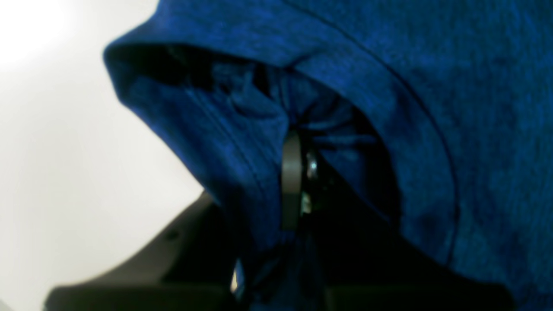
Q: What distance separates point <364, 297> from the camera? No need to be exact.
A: roughly 4 cm
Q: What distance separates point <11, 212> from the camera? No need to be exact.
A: roughly 18 cm
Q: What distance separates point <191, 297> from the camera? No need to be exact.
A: roughly 4 cm
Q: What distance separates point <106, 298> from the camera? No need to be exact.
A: roughly 4 cm
